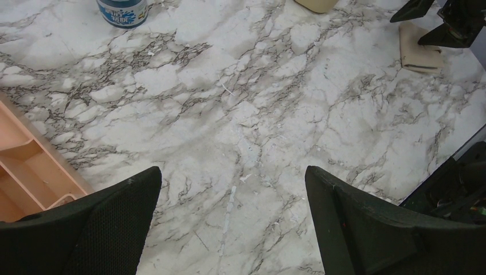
Query: If the camera panned left, would the small blue tin at (124,12)'s distance from the centre of the view grow?
Result: No.
Query: If the camera turned away from the beige dish at (41,183) by mistake, from which edge of the view would the beige dish at (41,183) leave, right or left?
Result: Left.
